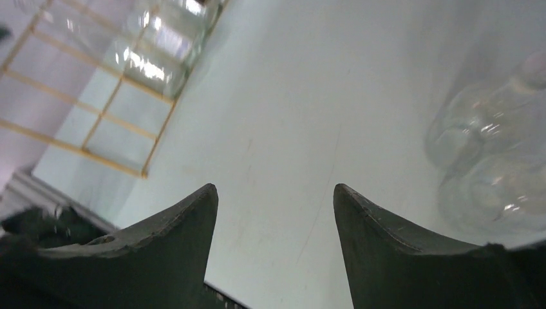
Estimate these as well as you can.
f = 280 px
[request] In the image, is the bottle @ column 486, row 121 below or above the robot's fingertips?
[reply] above
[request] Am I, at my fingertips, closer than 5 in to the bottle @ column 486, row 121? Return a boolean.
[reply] false
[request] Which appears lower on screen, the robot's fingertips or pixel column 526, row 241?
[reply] pixel column 526, row 241
